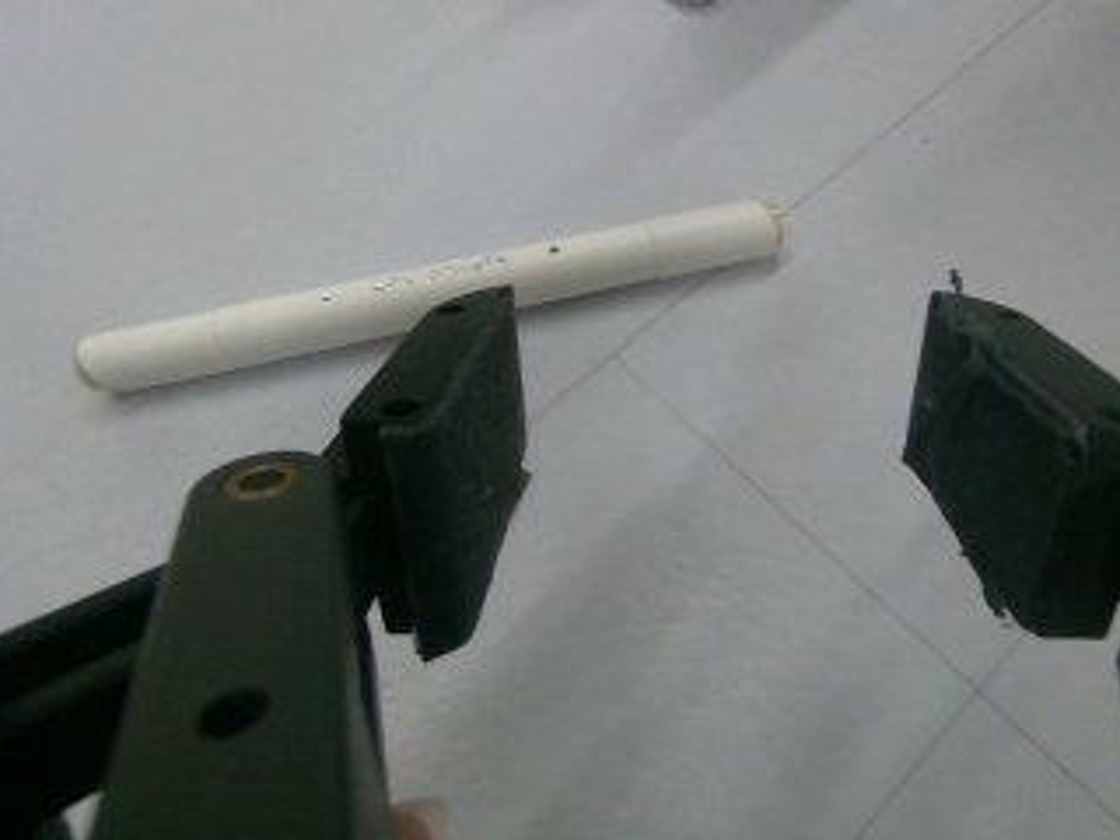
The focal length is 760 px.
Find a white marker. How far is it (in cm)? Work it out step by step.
Location: (278, 327)
Edges: (79, 370), (778, 222)
Apparent span = sqrt((778 - 79)^2 + (370 - 222)^2) = 714 px
Actual span ≈ 14.4 cm
Distance = focal length * actual span / apparent span = 760 * 14.4 / 714 = 15.3 cm
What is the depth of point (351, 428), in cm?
7.9
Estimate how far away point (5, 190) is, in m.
0.185
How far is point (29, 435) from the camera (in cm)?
15.5
